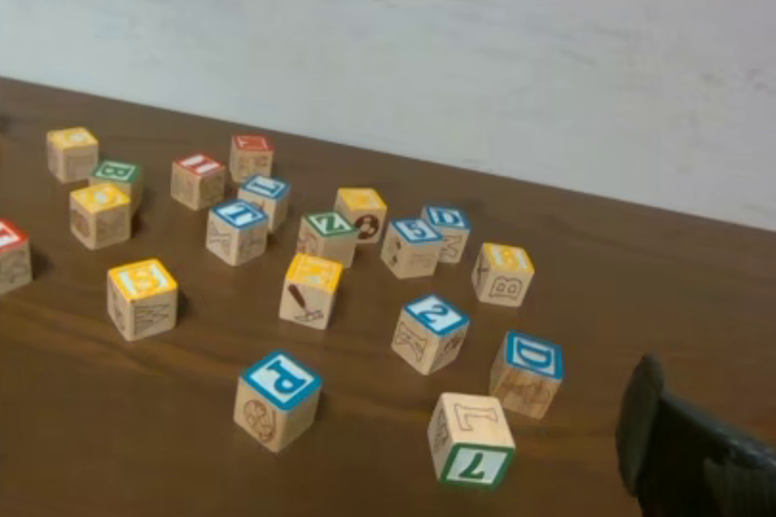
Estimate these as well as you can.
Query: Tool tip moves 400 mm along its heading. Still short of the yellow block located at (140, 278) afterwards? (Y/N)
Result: N.
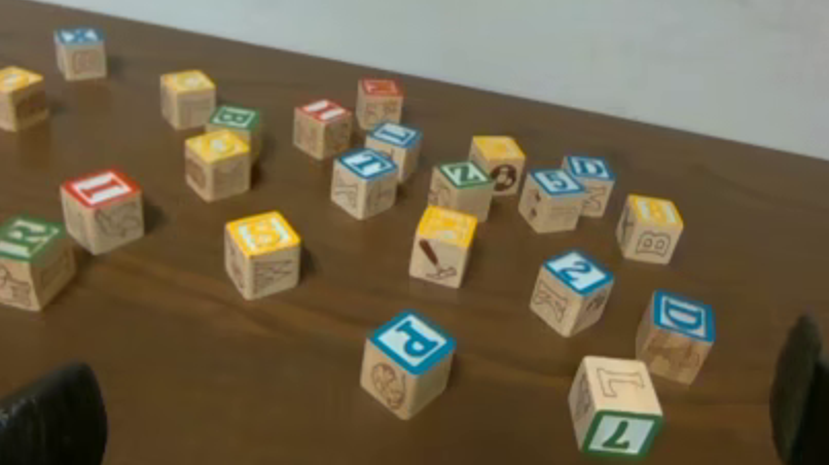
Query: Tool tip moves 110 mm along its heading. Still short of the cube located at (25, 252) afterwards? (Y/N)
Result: Y.
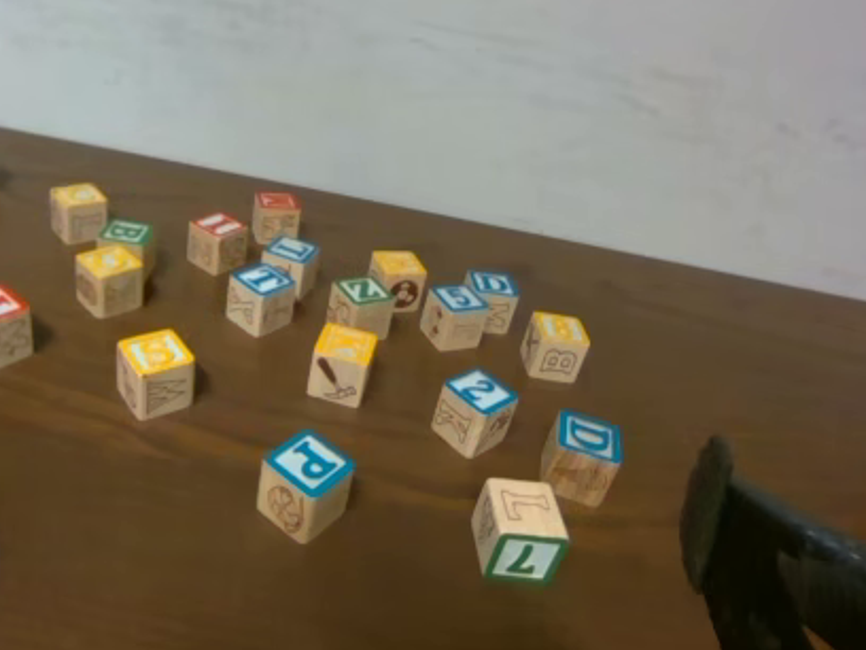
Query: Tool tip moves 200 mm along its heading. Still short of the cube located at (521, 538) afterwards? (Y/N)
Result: N.
